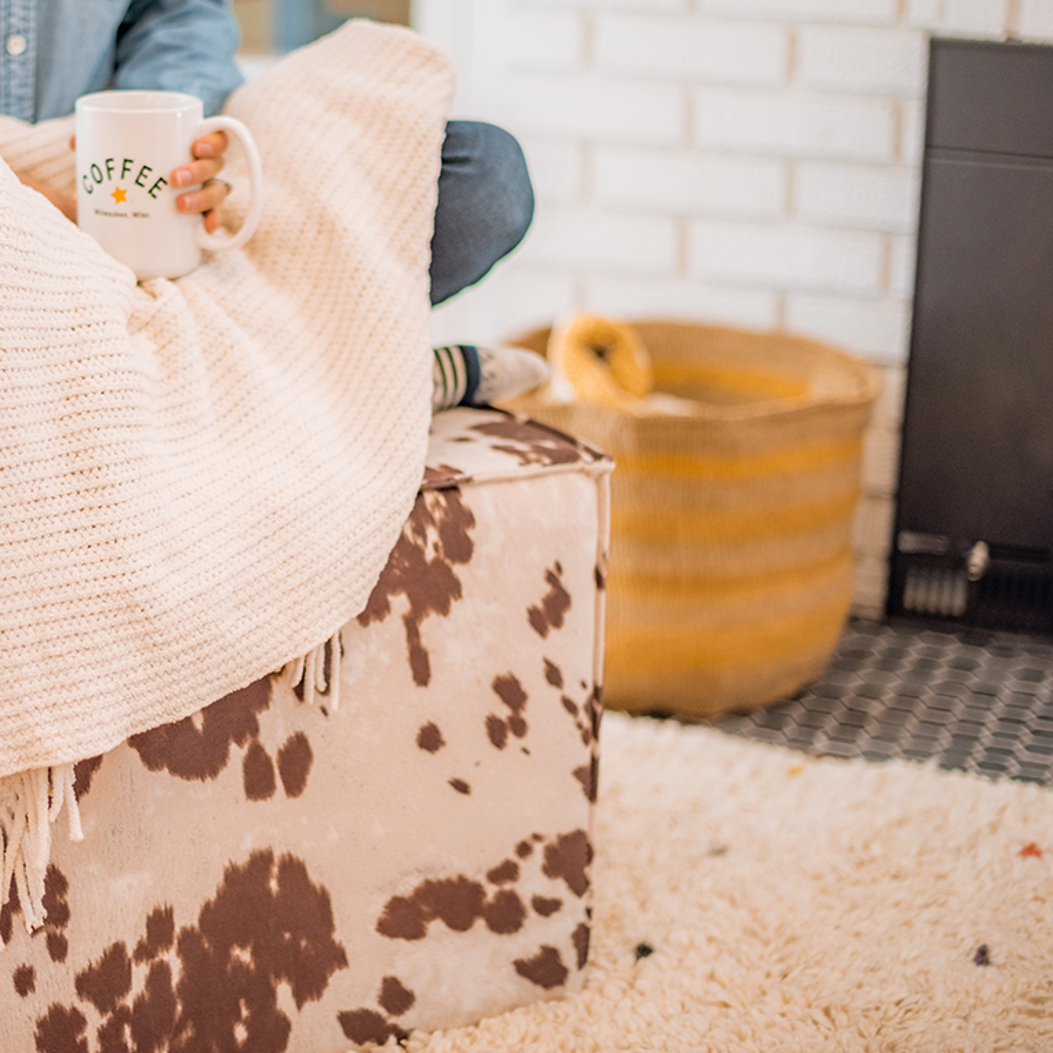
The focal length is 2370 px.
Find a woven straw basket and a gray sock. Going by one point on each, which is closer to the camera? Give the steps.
Woven straw basket: pixel (728, 517), depth: about 198.5 cm
Gray sock: pixel (484, 375), depth: about 164.7 cm
Comparison: 164.7 < 198.5
Closer: gray sock
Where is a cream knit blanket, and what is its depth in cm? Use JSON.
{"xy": [108, 419], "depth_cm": 134.3}
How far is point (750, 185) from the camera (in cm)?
224.2
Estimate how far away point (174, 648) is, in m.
1.350
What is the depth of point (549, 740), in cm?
154.2
